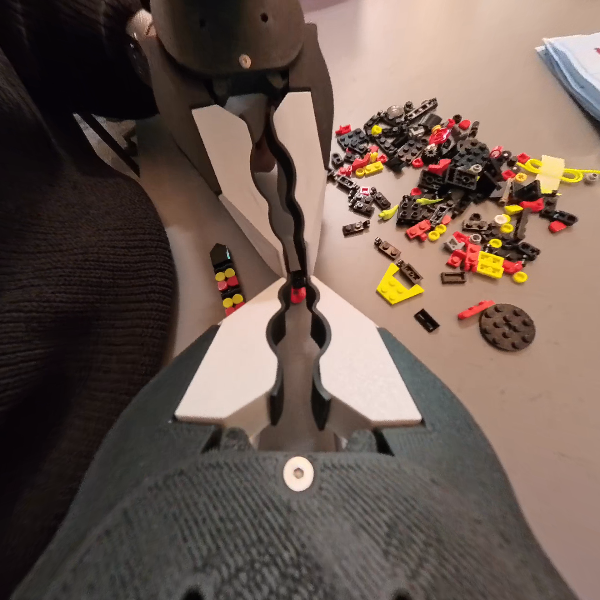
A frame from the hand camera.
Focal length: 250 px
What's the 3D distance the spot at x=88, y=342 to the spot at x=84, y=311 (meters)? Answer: 0.021 meters.
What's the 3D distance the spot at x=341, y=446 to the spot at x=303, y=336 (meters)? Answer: 0.075 meters.
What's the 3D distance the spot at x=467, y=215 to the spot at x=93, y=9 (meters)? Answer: 0.315 meters.
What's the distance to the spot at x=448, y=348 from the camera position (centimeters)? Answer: 17.2 centimeters.
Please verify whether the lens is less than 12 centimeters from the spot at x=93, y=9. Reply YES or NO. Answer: NO.
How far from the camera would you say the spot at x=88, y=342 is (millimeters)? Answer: 166 millimeters.
